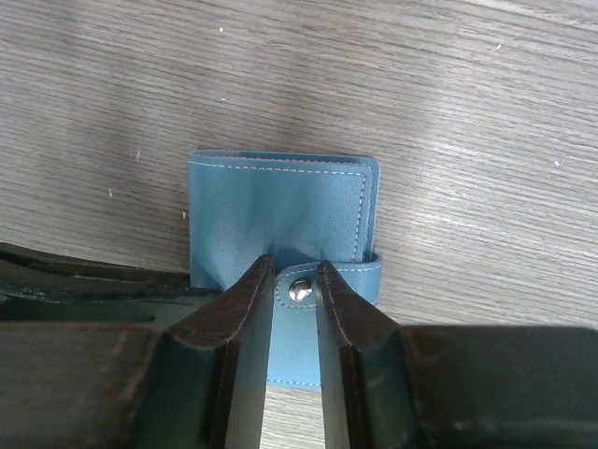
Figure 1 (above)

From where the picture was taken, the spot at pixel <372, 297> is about 6.3 inches away.
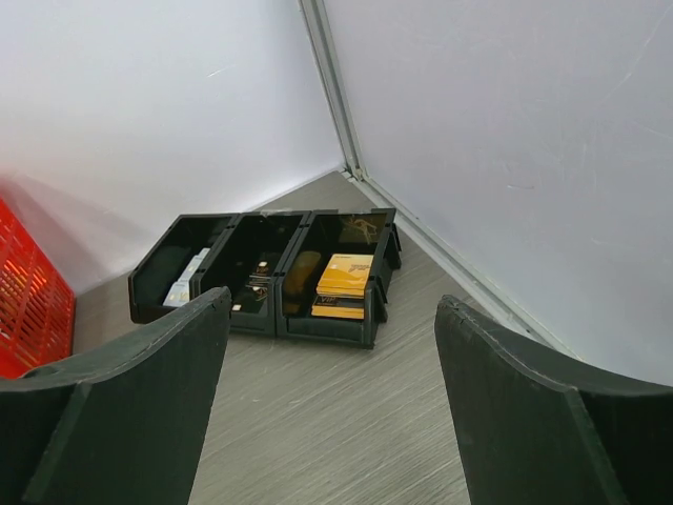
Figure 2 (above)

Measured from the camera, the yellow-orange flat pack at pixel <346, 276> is 21.8 inches away.
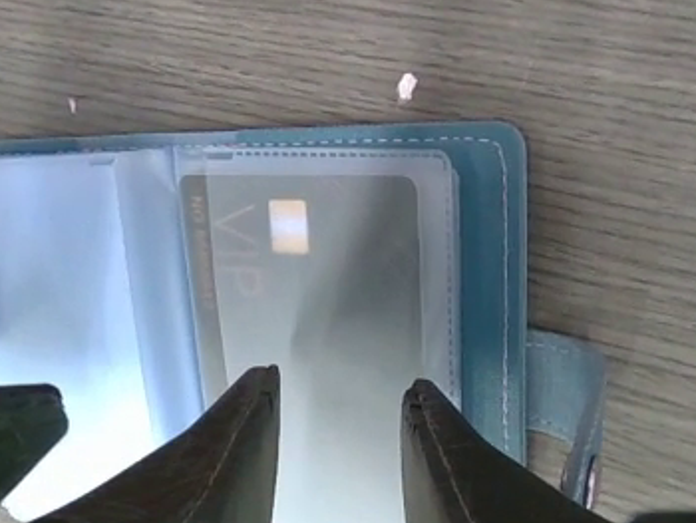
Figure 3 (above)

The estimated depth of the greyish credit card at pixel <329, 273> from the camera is 6.2 inches.
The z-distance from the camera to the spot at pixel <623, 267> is 5.7 inches.
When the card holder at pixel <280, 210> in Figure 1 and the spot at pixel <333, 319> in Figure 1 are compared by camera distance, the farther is the card holder at pixel <280, 210> in Figure 1.
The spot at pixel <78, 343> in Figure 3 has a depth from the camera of 7.3 inches.
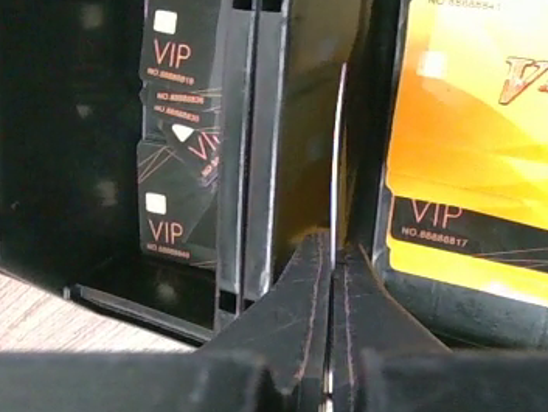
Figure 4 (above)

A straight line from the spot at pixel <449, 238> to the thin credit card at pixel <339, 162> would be 2.0 inches long.
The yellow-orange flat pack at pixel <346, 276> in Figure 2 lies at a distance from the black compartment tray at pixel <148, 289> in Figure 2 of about 11.6 inches.
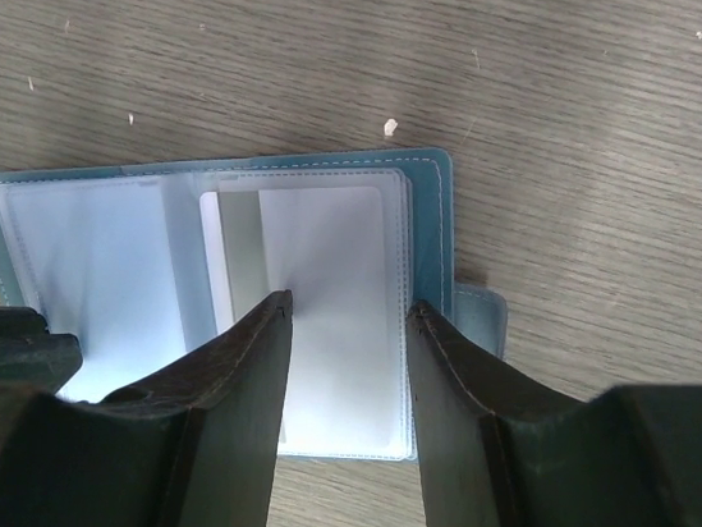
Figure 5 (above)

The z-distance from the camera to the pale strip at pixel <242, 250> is 6.1 inches.
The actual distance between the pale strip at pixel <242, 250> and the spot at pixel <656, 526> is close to 5.3 inches.
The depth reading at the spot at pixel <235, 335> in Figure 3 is 6.7 inches.
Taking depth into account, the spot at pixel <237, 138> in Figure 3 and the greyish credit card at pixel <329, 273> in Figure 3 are 1.4 inches apart.
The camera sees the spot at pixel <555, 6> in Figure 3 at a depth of 5.4 inches.
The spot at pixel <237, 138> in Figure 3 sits 6.4 inches from the camera.
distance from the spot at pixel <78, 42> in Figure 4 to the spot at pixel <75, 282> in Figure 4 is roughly 4.0 inches
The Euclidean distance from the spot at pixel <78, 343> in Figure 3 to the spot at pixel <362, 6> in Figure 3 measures 4.0 inches.
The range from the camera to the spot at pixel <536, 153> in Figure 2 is 14.3 inches.
